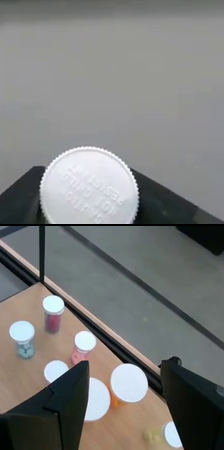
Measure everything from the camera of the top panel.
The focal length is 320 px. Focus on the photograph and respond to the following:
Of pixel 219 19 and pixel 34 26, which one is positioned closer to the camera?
pixel 34 26

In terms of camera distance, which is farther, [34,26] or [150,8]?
[150,8]

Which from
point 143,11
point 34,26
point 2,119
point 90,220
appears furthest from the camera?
point 143,11

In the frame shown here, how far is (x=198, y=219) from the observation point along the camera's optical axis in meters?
0.07

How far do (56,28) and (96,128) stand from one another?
62 mm

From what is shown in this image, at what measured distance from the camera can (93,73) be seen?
0.556ft

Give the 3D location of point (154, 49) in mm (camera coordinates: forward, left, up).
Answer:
(184, -22, 34)

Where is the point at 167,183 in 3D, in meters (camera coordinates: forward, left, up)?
(0.154, -0.025, -0.033)

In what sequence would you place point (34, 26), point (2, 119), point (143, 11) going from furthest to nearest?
1. point (143, 11)
2. point (34, 26)
3. point (2, 119)

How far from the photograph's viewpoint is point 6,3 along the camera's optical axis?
0.17 metres

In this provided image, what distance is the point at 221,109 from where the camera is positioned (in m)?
0.18

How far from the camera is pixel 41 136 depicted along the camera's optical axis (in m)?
0.15

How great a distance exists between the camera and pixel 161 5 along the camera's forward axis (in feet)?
0.65

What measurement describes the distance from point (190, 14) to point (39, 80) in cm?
9.9

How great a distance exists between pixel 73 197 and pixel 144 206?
18 mm

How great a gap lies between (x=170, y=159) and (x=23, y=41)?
0.316 feet

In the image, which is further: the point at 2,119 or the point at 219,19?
the point at 219,19

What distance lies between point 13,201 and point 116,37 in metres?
0.13

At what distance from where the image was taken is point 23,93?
15.6 centimetres

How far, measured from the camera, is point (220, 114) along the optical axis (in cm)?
17.6

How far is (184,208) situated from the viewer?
78 millimetres

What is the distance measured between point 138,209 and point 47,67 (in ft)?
0.33

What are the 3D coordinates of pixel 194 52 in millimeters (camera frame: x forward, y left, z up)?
(189, -44, 33)
